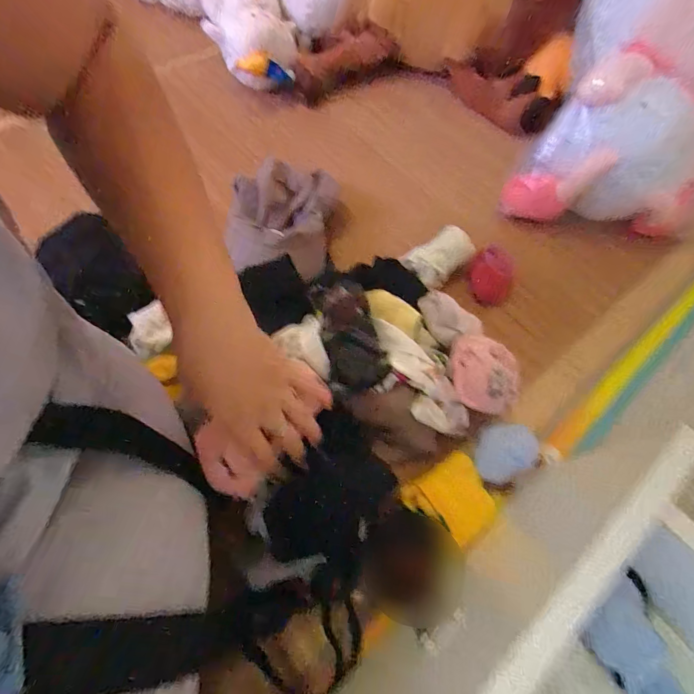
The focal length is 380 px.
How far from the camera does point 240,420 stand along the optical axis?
0.28 metres

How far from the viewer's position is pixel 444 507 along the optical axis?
0.39 m

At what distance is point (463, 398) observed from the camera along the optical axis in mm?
405

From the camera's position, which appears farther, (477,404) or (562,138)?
(562,138)

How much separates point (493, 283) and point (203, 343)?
393mm

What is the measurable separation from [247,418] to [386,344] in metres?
0.18

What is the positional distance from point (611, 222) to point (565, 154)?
0.13m

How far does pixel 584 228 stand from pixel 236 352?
53.5 cm

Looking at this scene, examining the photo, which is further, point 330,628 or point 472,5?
point 472,5

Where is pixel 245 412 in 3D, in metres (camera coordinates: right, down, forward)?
(-0.075, 0.048, 0.282)

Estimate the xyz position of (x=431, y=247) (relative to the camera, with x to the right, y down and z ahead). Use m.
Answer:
(0.112, -0.132, 0.509)

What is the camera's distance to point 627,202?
21.41 inches

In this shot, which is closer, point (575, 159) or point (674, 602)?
point (674, 602)

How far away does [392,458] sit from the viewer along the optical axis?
15.02 inches

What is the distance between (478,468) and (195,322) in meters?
0.32

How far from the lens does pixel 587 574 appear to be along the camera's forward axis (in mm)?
215

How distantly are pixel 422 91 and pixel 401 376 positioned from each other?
0.61 m

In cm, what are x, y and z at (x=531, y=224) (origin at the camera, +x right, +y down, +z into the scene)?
(27.7, -18.4, 57.3)

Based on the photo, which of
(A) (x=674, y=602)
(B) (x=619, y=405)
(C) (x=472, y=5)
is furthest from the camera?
(C) (x=472, y=5)

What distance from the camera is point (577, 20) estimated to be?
0.61 m

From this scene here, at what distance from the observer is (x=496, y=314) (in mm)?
511

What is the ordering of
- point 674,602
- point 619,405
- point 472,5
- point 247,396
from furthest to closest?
1. point 472,5
2. point 619,405
3. point 674,602
4. point 247,396

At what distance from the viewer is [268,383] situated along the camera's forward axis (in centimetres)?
28.6
